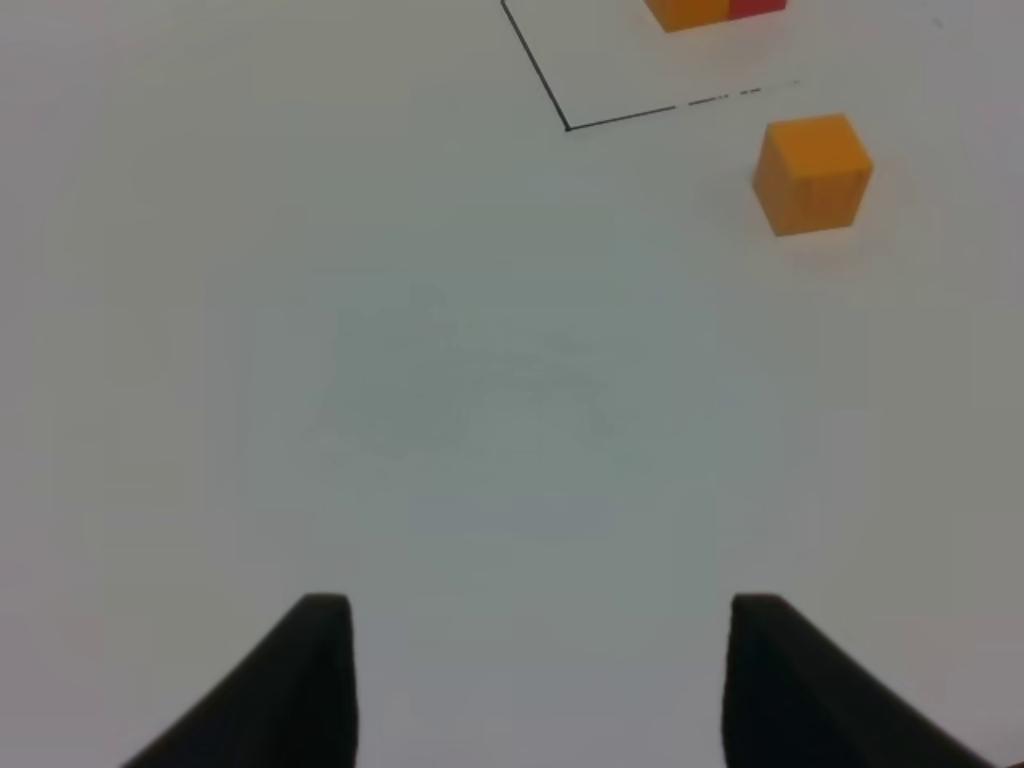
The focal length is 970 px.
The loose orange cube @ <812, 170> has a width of 6cm.
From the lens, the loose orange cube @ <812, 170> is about 44cm away.
